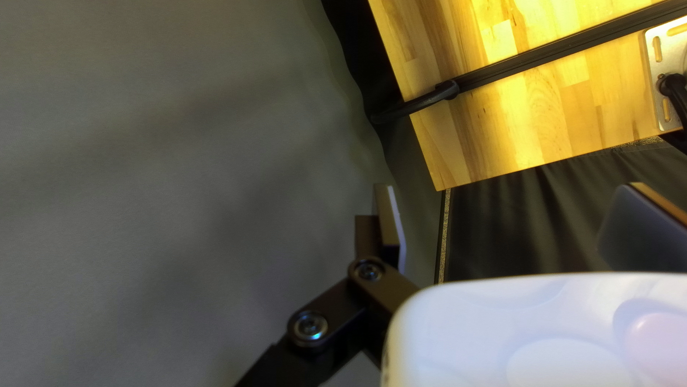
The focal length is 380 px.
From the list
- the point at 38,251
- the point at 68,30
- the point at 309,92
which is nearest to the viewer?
the point at 38,251

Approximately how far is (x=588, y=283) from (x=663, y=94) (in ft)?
1.801

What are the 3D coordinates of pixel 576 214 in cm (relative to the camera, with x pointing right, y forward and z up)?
(36.9, 60.0, -2.5)

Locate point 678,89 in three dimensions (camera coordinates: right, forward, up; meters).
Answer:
(0.402, 0.457, 0.131)

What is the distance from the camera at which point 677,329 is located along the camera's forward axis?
0.067m

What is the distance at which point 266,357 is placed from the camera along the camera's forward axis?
8.9cm

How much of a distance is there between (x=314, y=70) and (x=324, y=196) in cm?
20.5

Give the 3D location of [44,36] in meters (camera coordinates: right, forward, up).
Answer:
(-0.208, 0.264, 0.112)

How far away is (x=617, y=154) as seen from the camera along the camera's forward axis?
0.641 m

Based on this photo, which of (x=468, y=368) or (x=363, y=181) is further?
(x=363, y=181)

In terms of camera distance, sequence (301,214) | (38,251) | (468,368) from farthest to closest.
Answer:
(301,214) > (38,251) > (468,368)

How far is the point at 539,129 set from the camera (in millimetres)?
536

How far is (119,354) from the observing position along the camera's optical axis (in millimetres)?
237

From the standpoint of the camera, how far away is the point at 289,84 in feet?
1.625

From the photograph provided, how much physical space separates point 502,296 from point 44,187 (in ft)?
0.883

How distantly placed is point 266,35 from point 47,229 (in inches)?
13.94

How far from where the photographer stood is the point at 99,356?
22.9cm

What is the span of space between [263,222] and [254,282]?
0.063 meters

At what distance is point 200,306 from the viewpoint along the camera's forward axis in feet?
0.959

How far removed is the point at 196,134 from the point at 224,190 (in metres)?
0.056

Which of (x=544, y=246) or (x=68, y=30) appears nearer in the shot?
(x=68, y=30)

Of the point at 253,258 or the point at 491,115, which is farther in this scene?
the point at 491,115

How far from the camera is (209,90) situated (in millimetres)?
376
